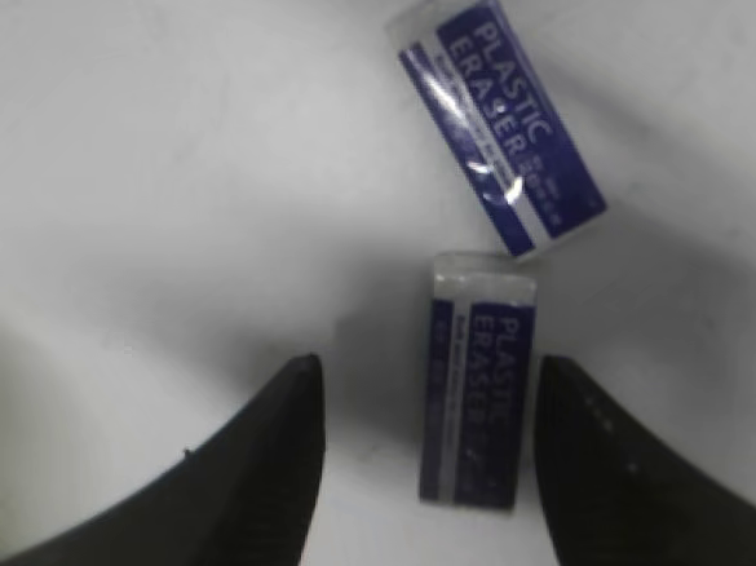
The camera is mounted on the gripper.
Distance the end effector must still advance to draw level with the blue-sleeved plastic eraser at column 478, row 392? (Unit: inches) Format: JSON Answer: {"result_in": 0.2}
